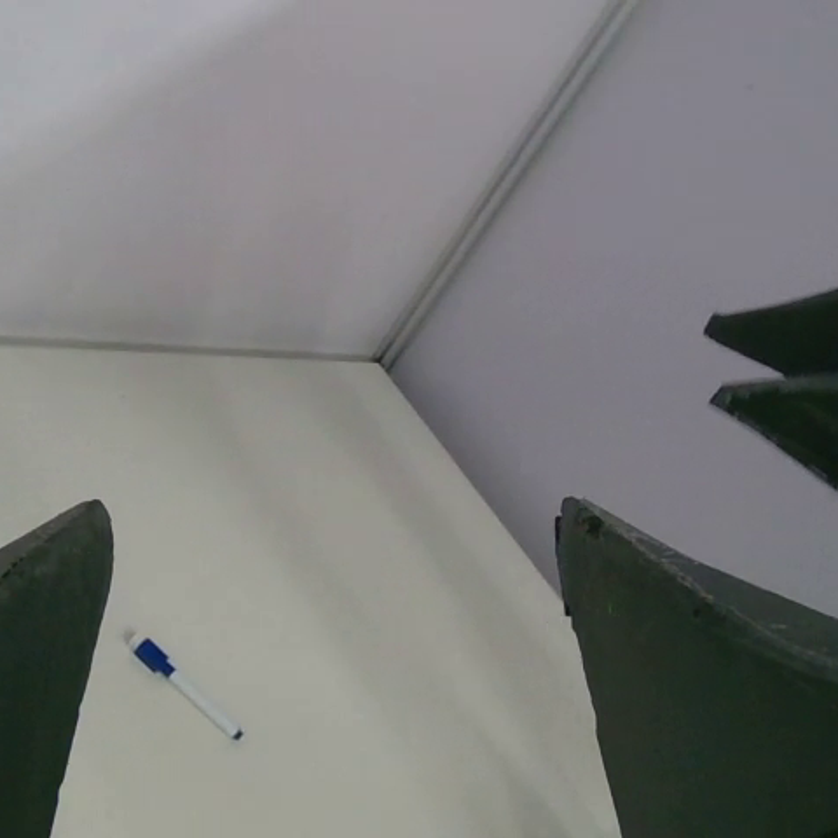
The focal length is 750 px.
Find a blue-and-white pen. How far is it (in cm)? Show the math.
Location: (145, 650)
Edges: (128, 632), (236, 739)
Size in pixels = √((236 - 128)² + (739 - 632)²) = 152 px
True size ≈ 11.8 cm
Depth = focal length × true size / size in pixels = 750 × 11.8 / 152 = 58.2 cm
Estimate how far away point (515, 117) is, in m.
0.944
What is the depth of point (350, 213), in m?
0.911
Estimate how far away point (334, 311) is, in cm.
103.1
